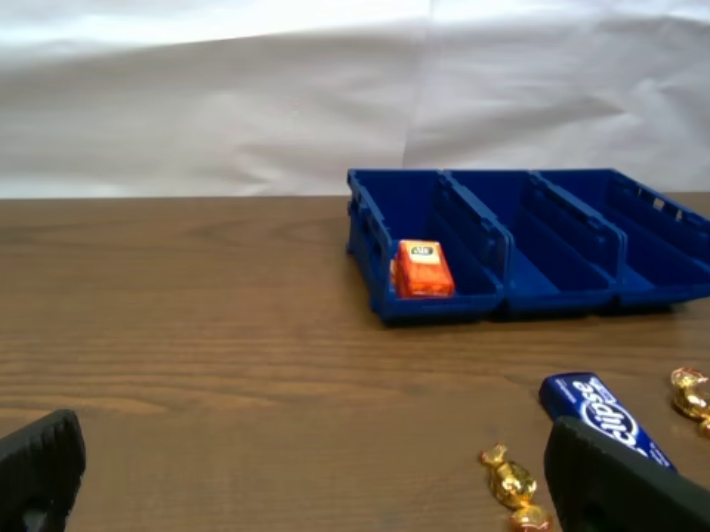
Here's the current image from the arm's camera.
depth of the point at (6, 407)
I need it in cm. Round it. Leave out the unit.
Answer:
29
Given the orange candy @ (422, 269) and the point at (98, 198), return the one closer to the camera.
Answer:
orange candy @ (422, 269)
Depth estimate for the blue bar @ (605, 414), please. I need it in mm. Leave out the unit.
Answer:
308
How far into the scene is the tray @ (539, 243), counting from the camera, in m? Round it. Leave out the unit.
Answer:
0.50
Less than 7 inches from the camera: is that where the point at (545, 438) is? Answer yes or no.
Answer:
No.
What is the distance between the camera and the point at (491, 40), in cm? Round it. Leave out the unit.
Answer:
55
